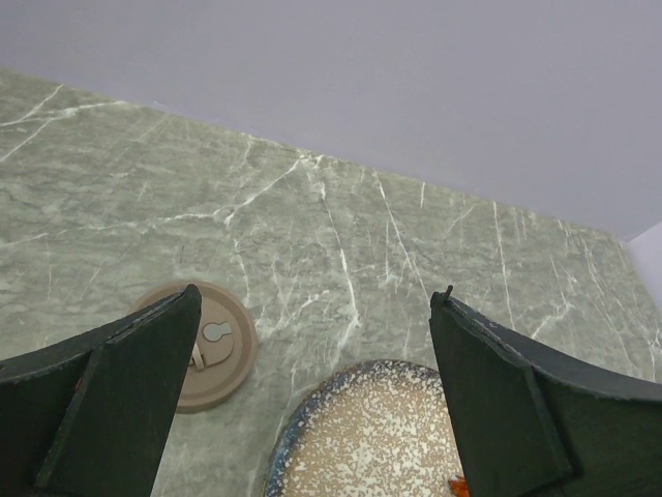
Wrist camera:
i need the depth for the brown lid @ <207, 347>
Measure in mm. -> 352 millimeters
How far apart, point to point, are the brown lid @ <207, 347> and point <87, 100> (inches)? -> 13.4 inches
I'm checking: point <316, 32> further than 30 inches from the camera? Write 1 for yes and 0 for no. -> 0
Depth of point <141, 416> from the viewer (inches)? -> 4.1 inches
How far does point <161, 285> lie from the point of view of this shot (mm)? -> 365 millimeters
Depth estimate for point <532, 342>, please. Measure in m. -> 0.096 meters
